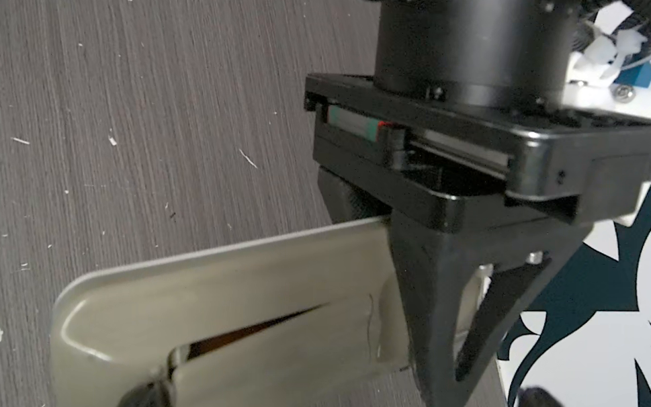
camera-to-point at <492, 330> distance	15.4 cm.
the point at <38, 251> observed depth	31.6 cm.
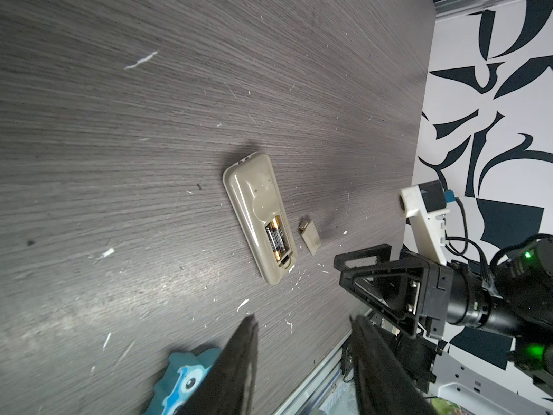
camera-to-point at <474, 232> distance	59.0 cm.
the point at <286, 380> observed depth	34.1 cm.
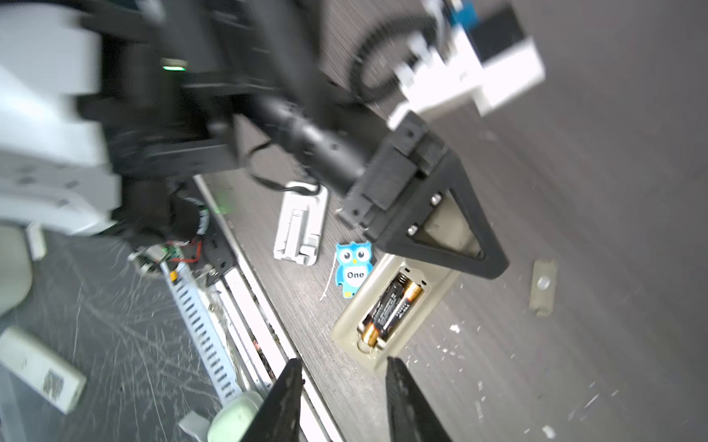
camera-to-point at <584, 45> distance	36.3 cm.
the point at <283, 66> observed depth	12.1 cm.
